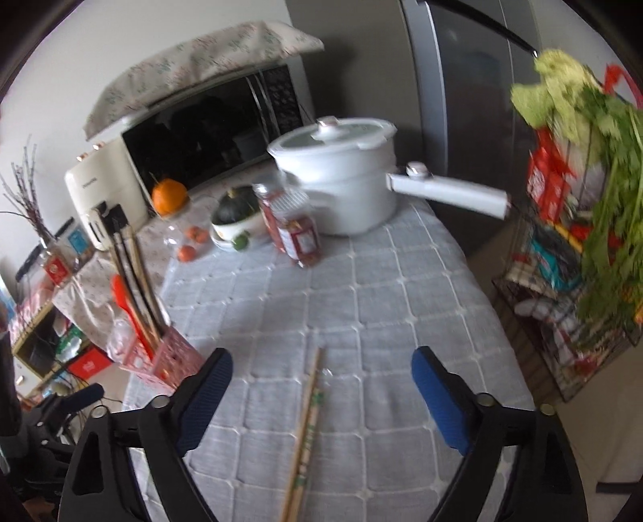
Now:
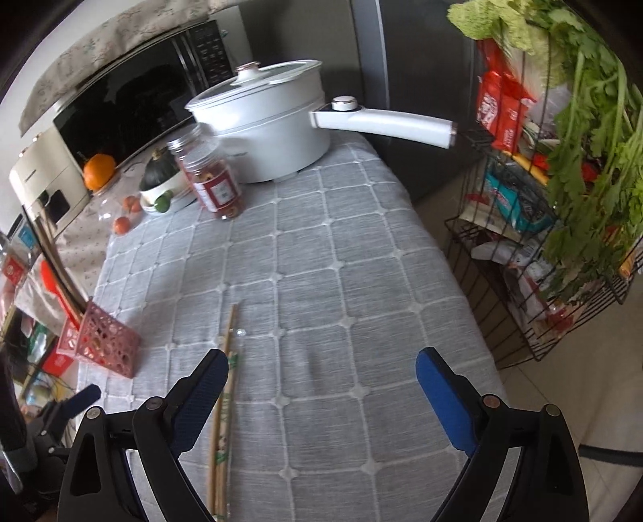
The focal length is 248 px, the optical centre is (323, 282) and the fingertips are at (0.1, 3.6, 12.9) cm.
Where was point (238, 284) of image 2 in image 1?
[321, 329]
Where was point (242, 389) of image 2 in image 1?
[326, 421]
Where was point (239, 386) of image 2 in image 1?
[323, 419]
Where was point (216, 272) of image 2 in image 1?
[297, 315]
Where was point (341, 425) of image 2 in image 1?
[415, 451]
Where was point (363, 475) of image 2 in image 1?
[431, 492]
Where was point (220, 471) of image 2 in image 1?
[297, 494]
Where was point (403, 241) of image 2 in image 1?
[465, 300]
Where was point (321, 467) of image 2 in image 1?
[395, 488]
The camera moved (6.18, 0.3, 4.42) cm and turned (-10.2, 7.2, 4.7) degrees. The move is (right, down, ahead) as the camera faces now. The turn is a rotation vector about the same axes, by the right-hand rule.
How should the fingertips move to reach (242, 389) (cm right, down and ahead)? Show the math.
In image 1: (326, 421)
Lens distortion: too large to triangulate
Depth by eye: about 21.8 cm
Right of the camera: about -8.0 cm
Down from the camera: about 10.4 cm
From the fingertips = (right, down, depth) - fingertips = (-8.0, 10.4, 21.8) - (0.1, 3.6, 12.9) = (-8.1, 6.8, 8.9) cm
Between the fingers? no
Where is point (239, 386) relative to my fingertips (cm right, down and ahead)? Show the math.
In image 1: (323, 419)
Lens distortion: too large to triangulate
Depth by eye: about 22.0 cm
Right of the camera: about -8.3 cm
Down from the camera: about 10.2 cm
From the fingertips = (right, down, depth) - fingertips = (-8.3, 10.2, 22.0) - (0.1, 3.6, 12.9) = (-8.4, 6.6, 9.1) cm
Between the fingers? no
